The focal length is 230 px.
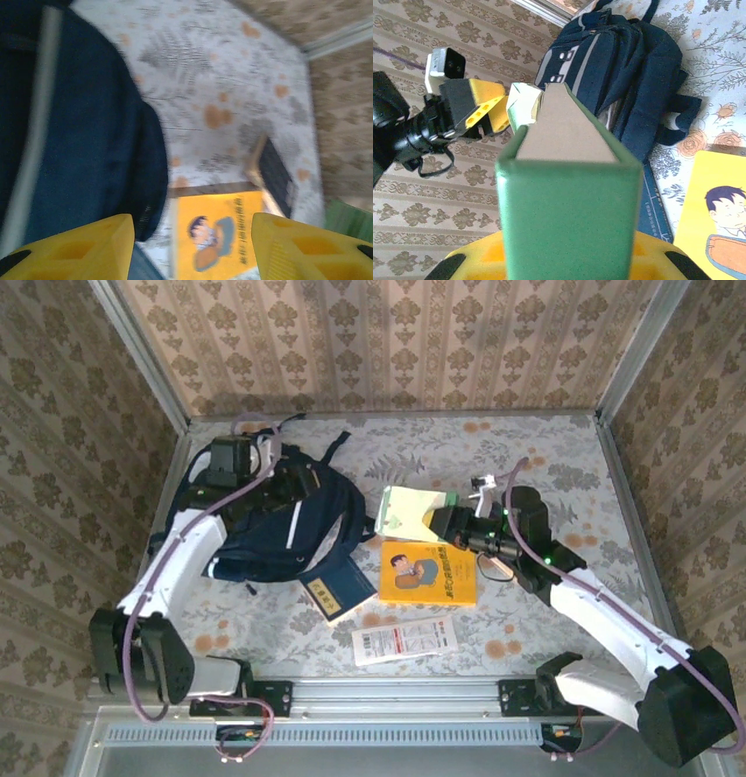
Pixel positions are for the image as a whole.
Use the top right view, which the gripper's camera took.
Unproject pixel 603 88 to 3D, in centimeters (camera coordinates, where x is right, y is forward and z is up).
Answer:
(6.4, 35.1, 7.8)

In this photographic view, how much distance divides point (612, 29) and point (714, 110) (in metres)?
0.213

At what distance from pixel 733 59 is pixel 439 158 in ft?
2.341

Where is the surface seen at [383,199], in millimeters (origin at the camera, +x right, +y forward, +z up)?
(-487, 617, -164)

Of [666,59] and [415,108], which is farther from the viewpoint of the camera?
[415,108]

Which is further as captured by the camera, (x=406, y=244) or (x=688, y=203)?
(x=406, y=244)

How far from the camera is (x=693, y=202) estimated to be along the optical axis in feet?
0.840

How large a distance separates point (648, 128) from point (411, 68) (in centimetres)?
65.5

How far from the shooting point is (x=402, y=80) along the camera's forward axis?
0.620 metres

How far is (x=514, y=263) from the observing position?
4.2 cm

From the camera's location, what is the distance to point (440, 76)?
0.304m

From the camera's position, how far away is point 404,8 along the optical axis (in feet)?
2.016

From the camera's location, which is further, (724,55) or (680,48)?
(680,48)

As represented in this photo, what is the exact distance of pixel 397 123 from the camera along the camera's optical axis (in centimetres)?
31.4

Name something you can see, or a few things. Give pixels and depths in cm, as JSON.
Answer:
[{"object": "green-spined paper book", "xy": [565, 204], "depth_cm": 3.9}]

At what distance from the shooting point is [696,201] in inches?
9.99

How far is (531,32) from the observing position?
0.778 meters

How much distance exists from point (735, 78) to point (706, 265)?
0.211 meters
